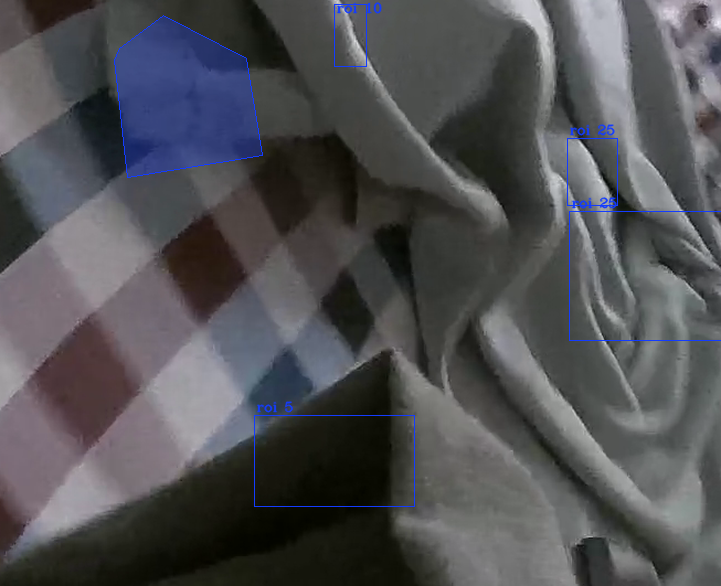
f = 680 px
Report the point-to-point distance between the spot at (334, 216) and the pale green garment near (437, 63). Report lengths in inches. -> Close to 2.4 in.
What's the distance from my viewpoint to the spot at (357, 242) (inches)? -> Approximately 9.3 in.
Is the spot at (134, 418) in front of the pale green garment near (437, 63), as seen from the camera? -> yes
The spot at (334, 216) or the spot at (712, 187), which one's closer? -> I'd say the spot at (334, 216).
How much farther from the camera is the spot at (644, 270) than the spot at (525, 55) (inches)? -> Estimated 9.1 in.
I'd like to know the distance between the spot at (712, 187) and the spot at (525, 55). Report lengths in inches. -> I get 19.6 in.
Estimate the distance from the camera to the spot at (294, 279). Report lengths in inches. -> It's roughly 8.2 in from the lens.
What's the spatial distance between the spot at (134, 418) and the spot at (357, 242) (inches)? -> Approximately 4.1 in.
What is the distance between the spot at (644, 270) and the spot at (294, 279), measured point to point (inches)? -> They're about 12.0 in apart.
